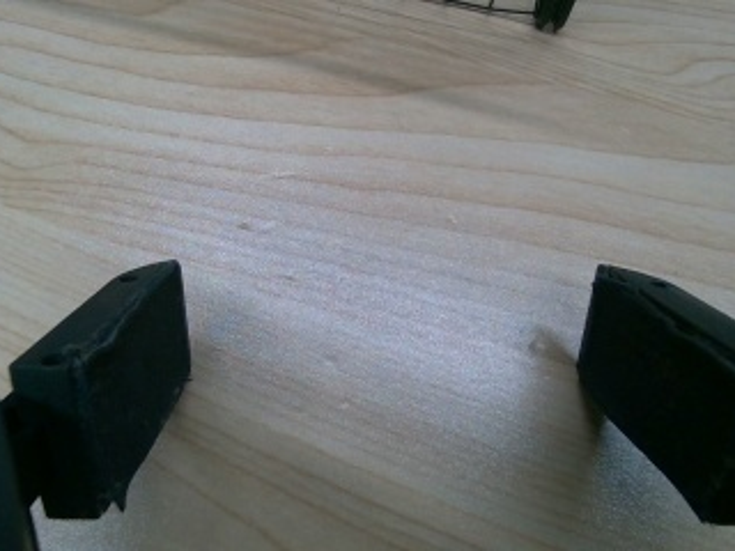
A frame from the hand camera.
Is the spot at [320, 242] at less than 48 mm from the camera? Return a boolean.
false

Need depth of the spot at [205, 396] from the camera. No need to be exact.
97 mm

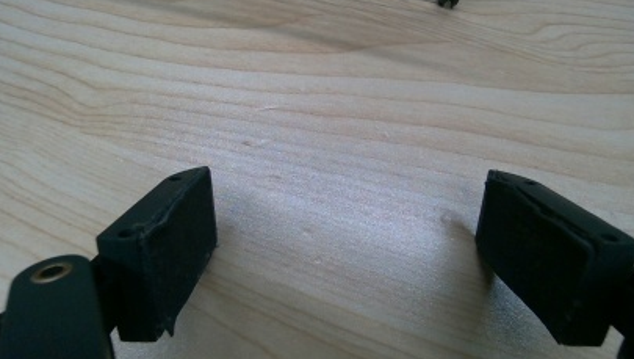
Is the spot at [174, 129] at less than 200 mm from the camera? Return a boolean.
true

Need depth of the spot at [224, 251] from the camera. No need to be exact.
100 mm

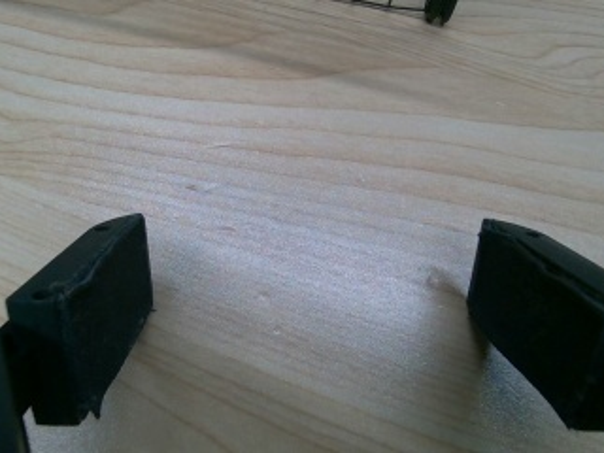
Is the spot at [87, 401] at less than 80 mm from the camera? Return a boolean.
true

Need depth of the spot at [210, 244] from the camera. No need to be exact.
107 mm

